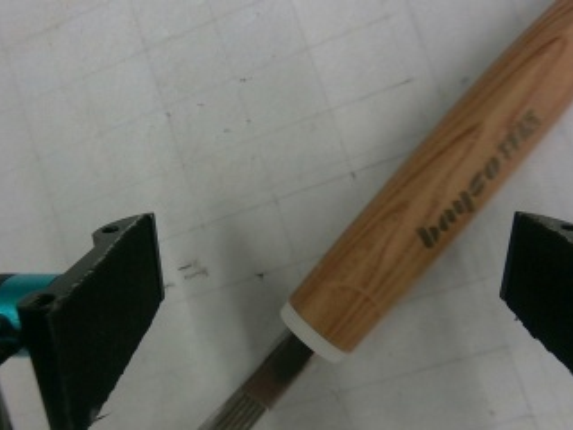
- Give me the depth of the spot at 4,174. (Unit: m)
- ~0.128 metres.
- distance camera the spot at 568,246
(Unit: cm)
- ~7.0 centimetres.
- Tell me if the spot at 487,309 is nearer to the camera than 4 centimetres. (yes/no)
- No.
